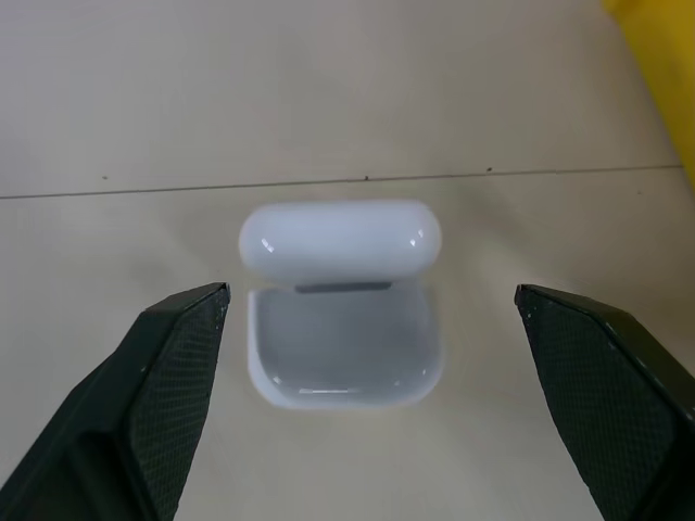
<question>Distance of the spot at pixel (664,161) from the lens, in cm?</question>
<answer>15 centimetres</answer>
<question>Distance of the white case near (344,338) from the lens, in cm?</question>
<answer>12 centimetres</answer>
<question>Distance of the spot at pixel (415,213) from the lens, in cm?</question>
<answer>10 centimetres</answer>
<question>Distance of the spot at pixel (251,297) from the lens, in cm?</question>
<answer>13 centimetres</answer>
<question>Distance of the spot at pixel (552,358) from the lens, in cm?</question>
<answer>9 centimetres</answer>
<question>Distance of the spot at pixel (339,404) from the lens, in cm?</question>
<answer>11 centimetres</answer>
